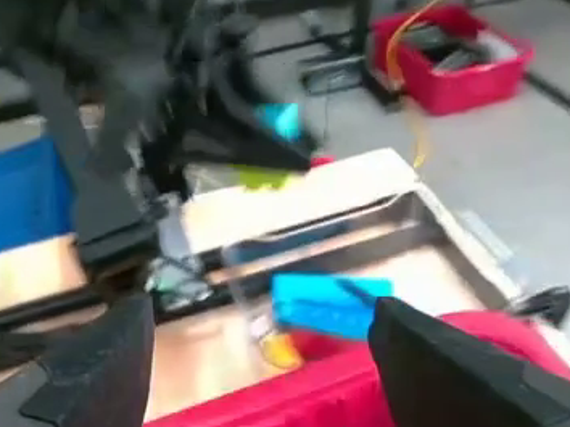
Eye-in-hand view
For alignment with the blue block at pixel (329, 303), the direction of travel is right.
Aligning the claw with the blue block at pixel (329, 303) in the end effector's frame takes 9.9 cm right and 19.8 cm down.
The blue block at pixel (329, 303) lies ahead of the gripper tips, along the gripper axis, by 36.1 cm.
